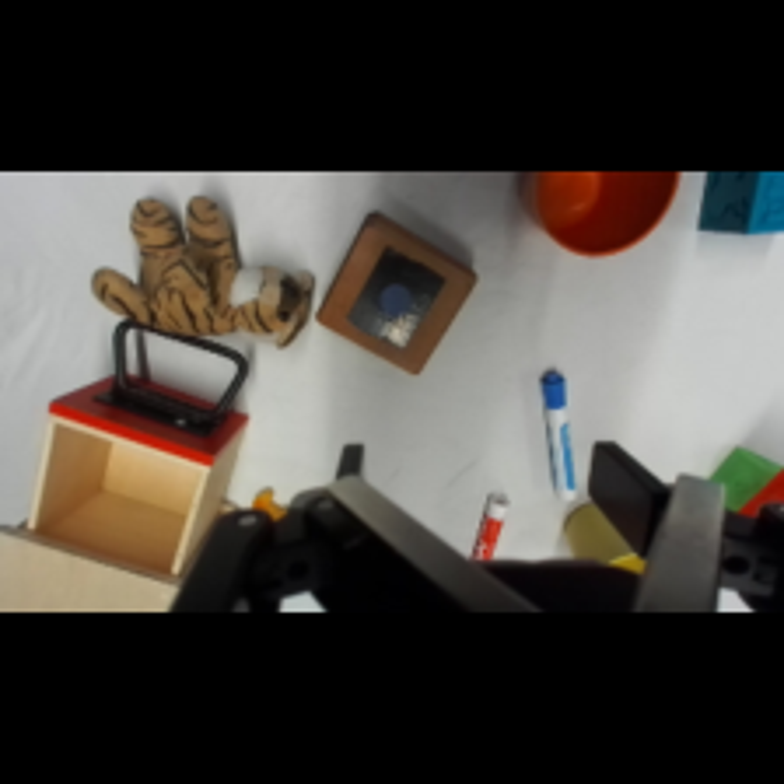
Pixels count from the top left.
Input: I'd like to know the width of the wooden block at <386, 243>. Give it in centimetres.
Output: 8.6 centimetres
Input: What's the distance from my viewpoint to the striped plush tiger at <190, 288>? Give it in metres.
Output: 0.283 metres
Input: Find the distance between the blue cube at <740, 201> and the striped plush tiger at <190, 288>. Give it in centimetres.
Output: 36.6 centimetres
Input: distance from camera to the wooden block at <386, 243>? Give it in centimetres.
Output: 29.2 centimetres
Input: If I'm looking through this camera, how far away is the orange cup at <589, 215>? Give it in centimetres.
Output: 30.4 centimetres
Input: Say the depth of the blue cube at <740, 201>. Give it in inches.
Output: 10.9 inches
